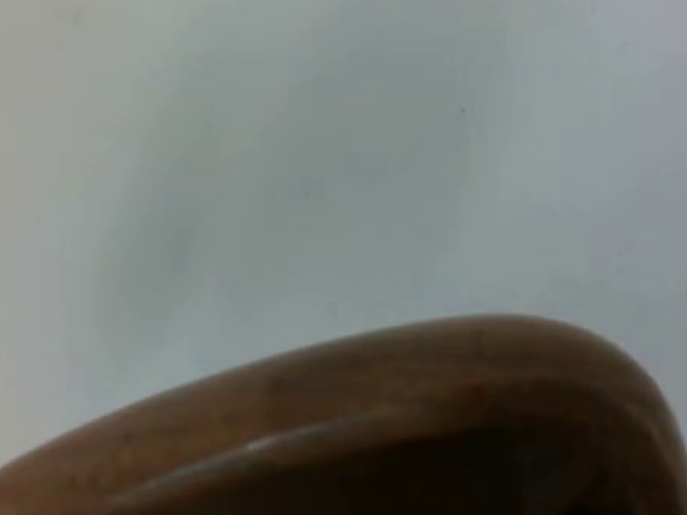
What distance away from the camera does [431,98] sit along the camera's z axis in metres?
0.311

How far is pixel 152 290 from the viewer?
0.297 metres

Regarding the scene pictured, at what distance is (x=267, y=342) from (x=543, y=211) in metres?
0.097

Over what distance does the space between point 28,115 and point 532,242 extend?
16.6cm

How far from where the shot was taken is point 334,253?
302 millimetres

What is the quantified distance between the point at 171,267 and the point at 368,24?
3.99 inches

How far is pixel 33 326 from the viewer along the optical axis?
0.293 metres

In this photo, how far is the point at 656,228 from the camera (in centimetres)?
30.8

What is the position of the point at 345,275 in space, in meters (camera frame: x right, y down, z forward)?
(0.001, 0.006, 0.301)

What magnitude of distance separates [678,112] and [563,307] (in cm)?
7.3

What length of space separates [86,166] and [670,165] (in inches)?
7.31

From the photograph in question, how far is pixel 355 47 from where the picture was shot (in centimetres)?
31.3

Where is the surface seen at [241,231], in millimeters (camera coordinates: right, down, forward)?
(-33, -8, 301)

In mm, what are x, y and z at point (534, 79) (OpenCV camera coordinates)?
(61, -56, 314)

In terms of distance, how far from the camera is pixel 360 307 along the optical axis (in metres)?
0.299

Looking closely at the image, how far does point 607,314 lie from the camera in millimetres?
303

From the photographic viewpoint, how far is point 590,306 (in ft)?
0.993

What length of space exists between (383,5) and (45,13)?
10.9 centimetres
